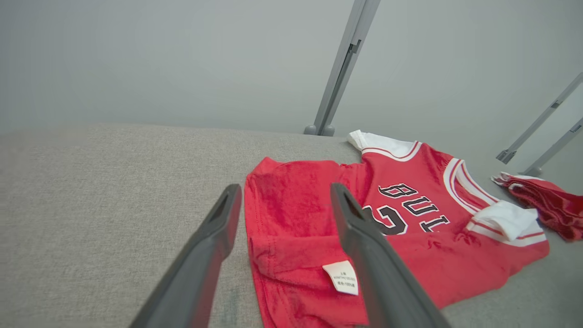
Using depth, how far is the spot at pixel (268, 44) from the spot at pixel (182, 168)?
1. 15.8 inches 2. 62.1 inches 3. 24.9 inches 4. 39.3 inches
1.

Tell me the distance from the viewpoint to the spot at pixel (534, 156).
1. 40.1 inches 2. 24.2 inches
1.

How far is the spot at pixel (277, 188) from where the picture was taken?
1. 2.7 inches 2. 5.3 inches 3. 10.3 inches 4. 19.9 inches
3.

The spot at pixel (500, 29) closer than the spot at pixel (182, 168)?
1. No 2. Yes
1.

